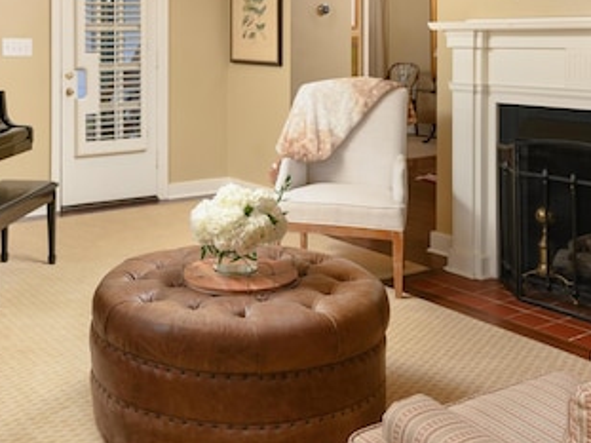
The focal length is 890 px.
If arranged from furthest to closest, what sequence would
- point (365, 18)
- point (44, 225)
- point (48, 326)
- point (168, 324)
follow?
point (365, 18), point (44, 225), point (48, 326), point (168, 324)

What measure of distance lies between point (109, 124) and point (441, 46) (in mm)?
2726

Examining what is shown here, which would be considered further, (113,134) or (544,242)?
(113,134)

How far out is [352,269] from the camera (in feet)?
10.4

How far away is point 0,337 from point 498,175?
8.76ft

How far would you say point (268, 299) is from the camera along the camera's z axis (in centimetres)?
281

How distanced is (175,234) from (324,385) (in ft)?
11.1

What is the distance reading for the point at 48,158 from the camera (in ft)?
21.0

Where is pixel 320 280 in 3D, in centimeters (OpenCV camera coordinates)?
(8, 20, 303)

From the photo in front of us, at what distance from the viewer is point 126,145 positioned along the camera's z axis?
22.3 feet

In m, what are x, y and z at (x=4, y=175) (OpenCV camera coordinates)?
(-2.07, -0.32, 6.20)

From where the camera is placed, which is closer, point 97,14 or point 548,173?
point 548,173

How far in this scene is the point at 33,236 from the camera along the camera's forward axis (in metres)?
5.78

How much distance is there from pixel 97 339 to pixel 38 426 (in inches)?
18.8

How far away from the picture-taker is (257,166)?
23.2ft

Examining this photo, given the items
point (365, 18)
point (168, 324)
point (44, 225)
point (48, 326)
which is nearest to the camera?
point (168, 324)

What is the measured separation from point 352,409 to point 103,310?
0.81 meters

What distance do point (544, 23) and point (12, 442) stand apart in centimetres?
309

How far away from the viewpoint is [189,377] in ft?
8.35

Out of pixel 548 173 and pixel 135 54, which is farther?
pixel 135 54

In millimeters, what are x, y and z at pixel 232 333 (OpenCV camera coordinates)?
(-179, 314, 2532)

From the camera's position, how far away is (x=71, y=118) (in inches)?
254

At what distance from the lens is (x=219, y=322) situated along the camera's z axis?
2555mm
